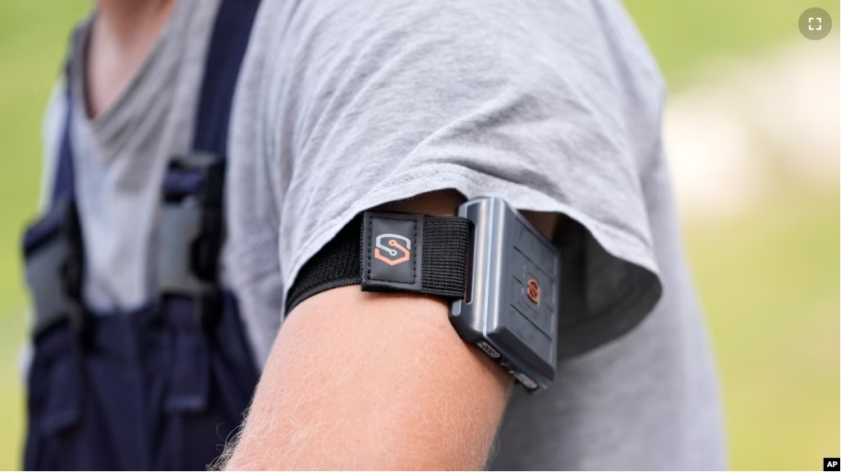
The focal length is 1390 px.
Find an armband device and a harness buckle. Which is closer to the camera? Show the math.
Armband device: at (461, 276), depth ≈ 55.0 cm
Harness buckle: at (193, 231), depth ≈ 71.6 cm
Compare the depths: 55.0 < 71.6
Closer: armband device
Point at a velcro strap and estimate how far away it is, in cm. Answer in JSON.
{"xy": [392, 257], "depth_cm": 54.4}
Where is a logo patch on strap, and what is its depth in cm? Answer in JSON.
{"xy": [391, 251], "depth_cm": 54.4}
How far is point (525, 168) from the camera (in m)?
0.557
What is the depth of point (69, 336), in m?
0.828
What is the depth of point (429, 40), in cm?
57.2
